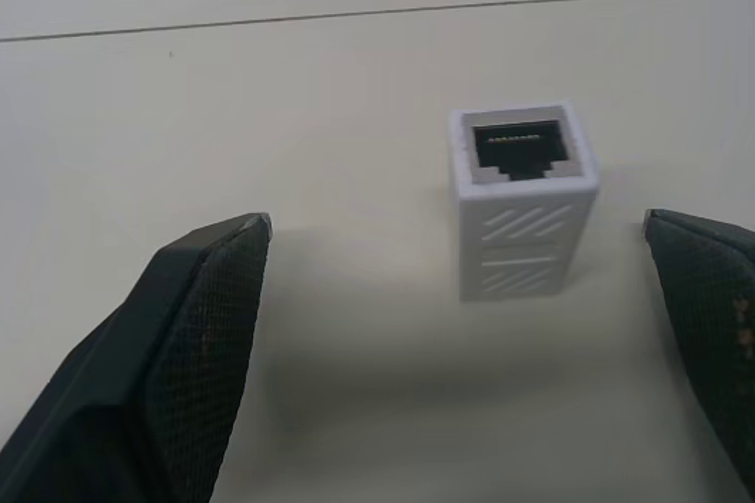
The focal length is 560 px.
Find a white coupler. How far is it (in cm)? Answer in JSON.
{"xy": [523, 199], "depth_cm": 8.6}
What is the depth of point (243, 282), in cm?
8.6
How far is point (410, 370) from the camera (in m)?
0.10
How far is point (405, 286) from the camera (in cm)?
10.9
